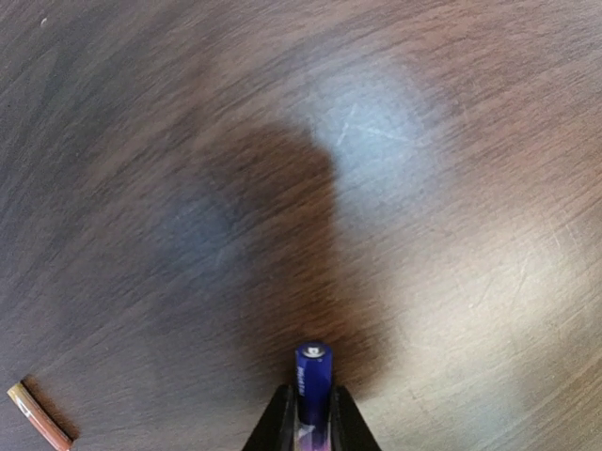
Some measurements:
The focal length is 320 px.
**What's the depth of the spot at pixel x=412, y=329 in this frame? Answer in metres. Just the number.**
0.089

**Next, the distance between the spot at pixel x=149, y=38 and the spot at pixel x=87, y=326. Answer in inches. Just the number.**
4.0

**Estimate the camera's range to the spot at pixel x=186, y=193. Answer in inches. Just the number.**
3.3

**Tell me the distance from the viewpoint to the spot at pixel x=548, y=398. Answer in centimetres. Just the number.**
9.6

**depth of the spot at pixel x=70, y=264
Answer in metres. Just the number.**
0.090

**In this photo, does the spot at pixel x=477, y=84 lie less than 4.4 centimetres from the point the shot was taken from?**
No

